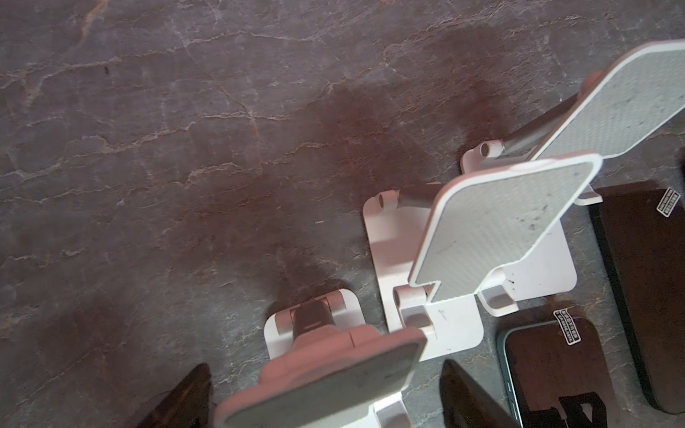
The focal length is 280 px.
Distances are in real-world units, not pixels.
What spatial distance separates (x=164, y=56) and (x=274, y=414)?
10.15 inches

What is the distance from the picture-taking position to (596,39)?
0.283m

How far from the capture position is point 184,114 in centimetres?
21.6

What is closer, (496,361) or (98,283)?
(98,283)

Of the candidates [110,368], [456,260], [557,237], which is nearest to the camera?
[456,260]

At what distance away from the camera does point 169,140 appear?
0.688 feet

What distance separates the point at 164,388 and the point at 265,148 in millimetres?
167

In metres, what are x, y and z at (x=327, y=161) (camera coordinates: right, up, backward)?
(-0.013, 0.038, -0.223)

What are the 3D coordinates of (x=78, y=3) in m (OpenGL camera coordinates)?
(-0.220, 0.164, -0.224)

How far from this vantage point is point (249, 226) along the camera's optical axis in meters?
0.204

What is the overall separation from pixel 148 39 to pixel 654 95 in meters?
0.325

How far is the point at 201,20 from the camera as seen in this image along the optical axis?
235 mm

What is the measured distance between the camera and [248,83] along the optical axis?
228mm

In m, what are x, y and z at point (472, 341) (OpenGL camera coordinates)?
(0.090, -0.083, -0.202)

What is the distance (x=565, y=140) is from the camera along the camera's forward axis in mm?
156

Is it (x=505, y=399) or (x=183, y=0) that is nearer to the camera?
(x=505, y=399)

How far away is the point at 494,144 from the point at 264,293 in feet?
0.651

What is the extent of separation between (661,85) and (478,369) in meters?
0.177

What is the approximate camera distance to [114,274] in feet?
0.607

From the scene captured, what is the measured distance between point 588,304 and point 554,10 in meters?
0.253

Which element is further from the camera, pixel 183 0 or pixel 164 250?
pixel 183 0

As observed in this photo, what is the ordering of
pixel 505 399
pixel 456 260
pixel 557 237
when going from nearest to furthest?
1. pixel 456 260
2. pixel 505 399
3. pixel 557 237

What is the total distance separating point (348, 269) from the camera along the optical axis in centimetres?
20.7
